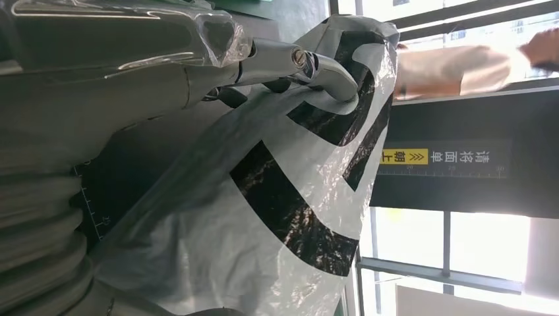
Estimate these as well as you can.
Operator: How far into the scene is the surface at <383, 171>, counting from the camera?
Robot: ~39.5 centimeters.
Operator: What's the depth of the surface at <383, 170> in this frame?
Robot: ~39.4 centimeters.
